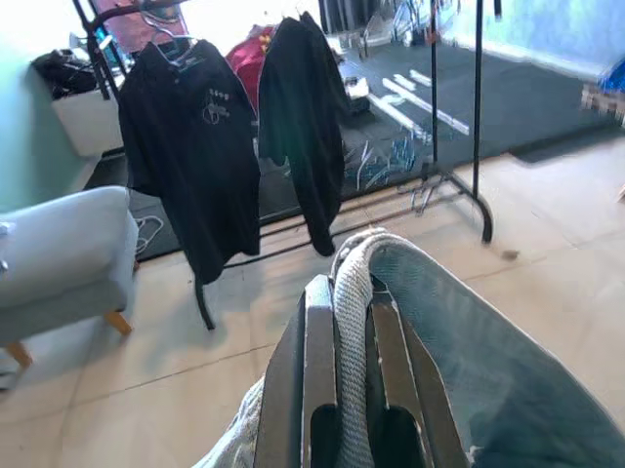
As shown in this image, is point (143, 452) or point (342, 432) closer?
point (342, 432)

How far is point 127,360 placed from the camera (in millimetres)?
1153

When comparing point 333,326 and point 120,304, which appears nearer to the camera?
point 333,326

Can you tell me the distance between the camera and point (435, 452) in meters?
0.066

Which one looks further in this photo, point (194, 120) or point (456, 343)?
point (194, 120)

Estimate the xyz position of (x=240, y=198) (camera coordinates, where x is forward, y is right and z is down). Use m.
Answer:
(1.108, -0.207, -0.095)

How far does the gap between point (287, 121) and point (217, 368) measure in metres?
0.687

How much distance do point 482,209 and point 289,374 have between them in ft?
4.492

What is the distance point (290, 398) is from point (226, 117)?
1.120 meters

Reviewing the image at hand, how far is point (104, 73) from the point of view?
3.041 ft

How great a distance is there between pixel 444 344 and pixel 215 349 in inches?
43.13

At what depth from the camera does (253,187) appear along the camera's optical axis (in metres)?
1.152

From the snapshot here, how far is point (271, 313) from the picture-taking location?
3.982 ft

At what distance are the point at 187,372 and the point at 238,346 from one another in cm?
15.1

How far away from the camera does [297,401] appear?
0.228ft

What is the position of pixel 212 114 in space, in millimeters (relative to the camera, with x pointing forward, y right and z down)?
(1070, -277, -318)

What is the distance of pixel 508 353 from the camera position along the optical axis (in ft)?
0.461

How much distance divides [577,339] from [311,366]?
117.1cm

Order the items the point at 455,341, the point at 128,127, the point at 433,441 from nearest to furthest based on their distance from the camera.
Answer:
the point at 433,441 < the point at 455,341 < the point at 128,127

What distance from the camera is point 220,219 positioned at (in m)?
1.073

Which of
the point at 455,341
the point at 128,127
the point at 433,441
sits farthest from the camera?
the point at 128,127

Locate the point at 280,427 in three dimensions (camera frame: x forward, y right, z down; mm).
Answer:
(67, -6, 33)

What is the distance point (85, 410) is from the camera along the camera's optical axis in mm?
1041
